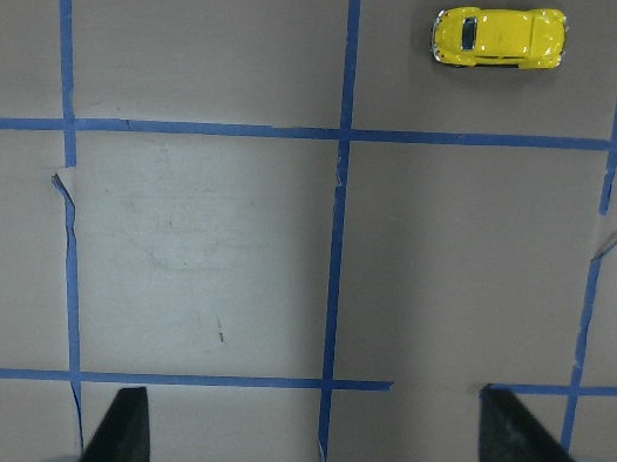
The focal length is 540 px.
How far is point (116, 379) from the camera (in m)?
0.52
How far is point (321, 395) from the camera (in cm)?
52.7
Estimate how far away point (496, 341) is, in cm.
51.9
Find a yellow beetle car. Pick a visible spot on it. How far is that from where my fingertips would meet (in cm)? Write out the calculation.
Where the fingertips would meet: at (310, 401), depth ~ 16.0 cm
Yellow beetle car: at (472, 36), depth ~ 43.2 cm
Forward = object depth - fingertip depth = 43.2 - 16.0 = 27.2 cm
Right of the fingertips ~ 15.0 cm
Down from the fingertips ~ -19.2 cm
Distance = sqrt(forward**2 + right**2 + down**2) = sqrt(27.2**2 + 15.0**2 + (-19.2)**2) = 36.5 cm
